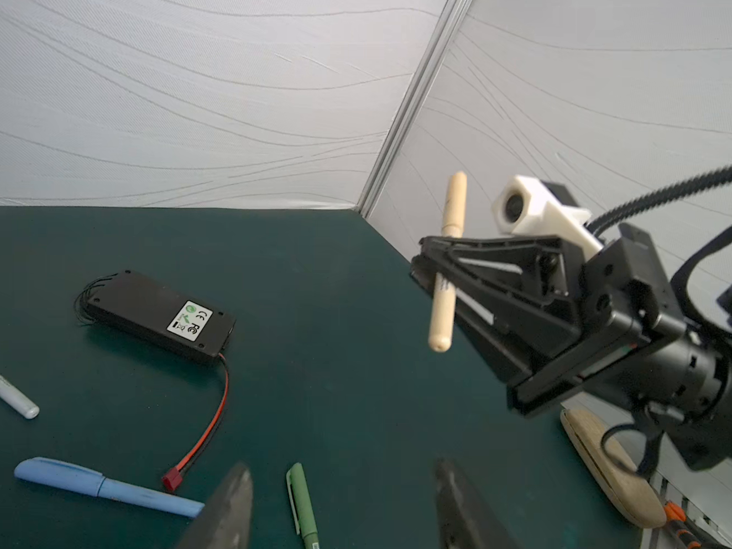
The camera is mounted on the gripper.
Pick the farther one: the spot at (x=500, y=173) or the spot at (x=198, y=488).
My answer is the spot at (x=500, y=173).
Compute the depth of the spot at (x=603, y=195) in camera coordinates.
Depth: 25.0 inches.
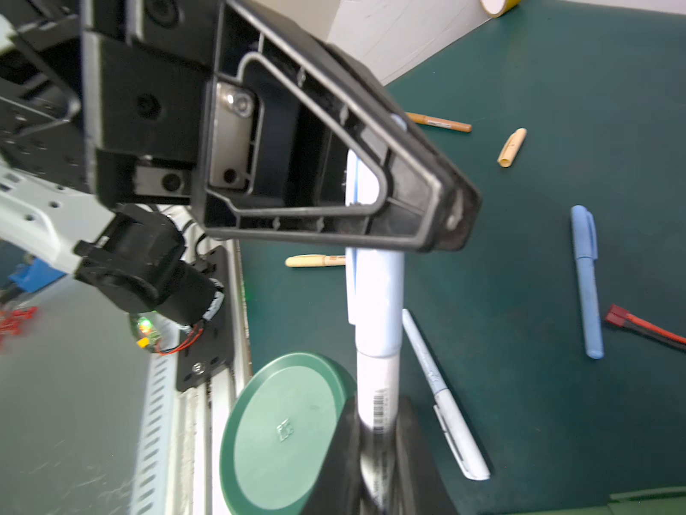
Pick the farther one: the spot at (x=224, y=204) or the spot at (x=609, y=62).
My answer is the spot at (x=609, y=62).
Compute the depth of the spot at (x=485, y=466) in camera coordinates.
Depth: 7.6 inches.
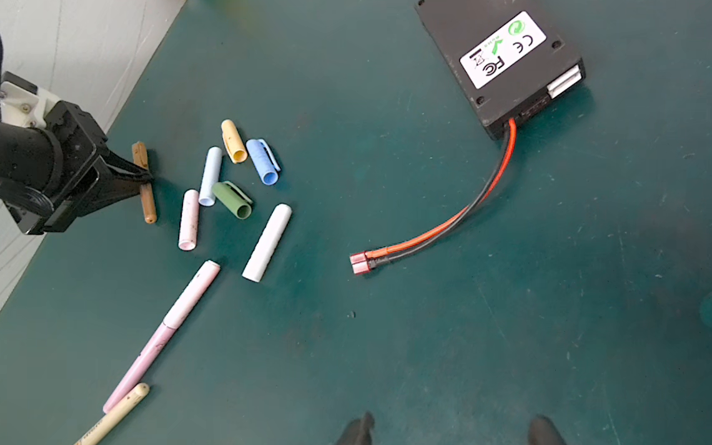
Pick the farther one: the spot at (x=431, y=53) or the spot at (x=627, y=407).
My answer is the spot at (x=431, y=53).
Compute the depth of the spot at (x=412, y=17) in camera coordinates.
Depth: 14.2 inches.
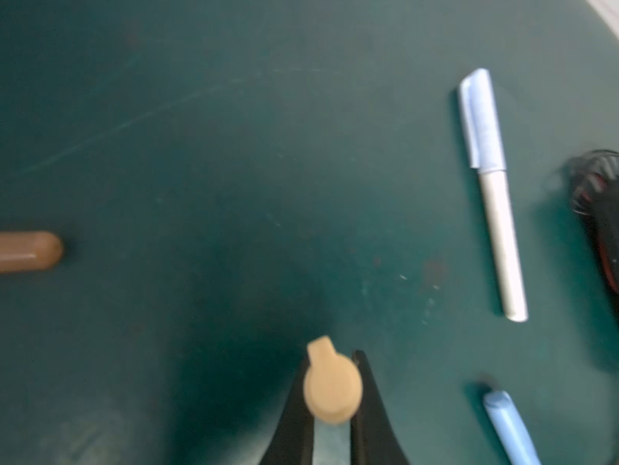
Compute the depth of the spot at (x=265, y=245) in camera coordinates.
Depth: 4.2 inches.
